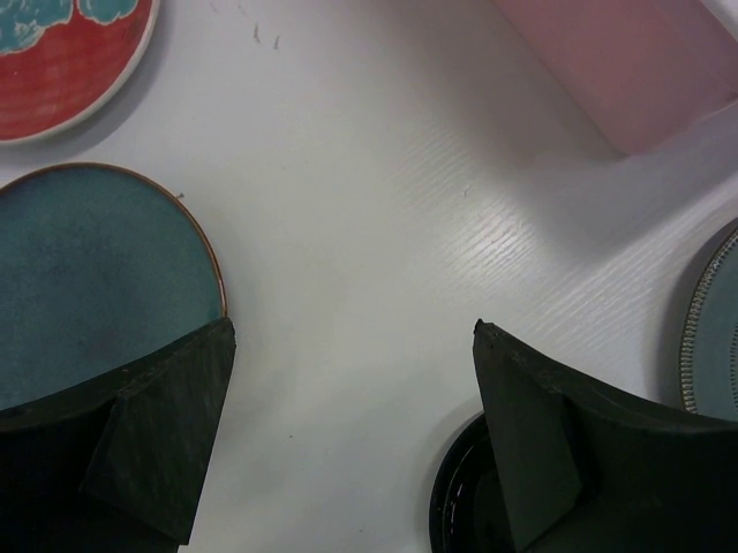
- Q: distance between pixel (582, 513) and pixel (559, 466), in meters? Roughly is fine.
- approx 0.01 m
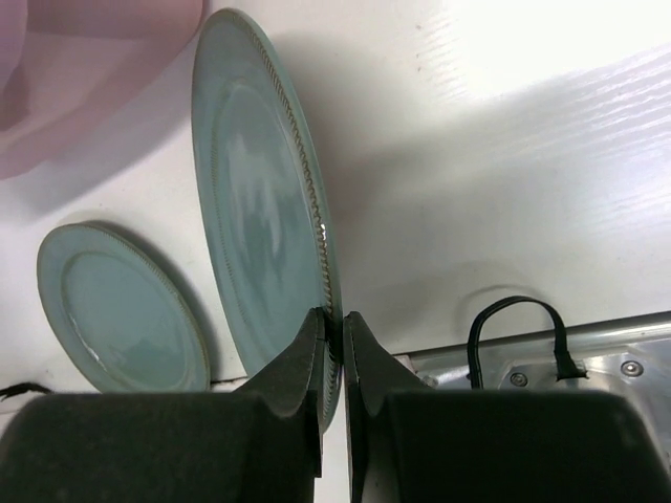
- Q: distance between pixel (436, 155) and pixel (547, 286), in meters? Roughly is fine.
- approx 0.10 m
